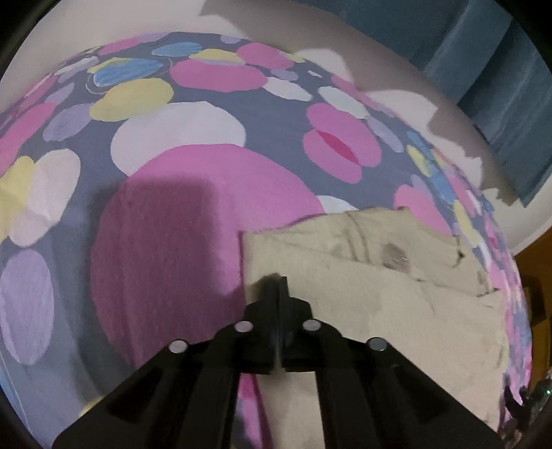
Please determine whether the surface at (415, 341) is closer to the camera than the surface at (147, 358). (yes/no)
no
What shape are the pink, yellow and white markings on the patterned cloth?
They are round dots, some looking oval from this angle.
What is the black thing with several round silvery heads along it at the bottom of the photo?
It looks like part of the robot's gripper, fitted with screws or bolts.
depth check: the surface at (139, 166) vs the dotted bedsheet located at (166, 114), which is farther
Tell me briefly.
the dotted bedsheet located at (166, 114)
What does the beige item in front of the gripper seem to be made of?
It seems to be made of soft woven fabric.
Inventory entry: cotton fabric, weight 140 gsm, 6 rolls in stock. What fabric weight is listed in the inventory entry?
140 gsm
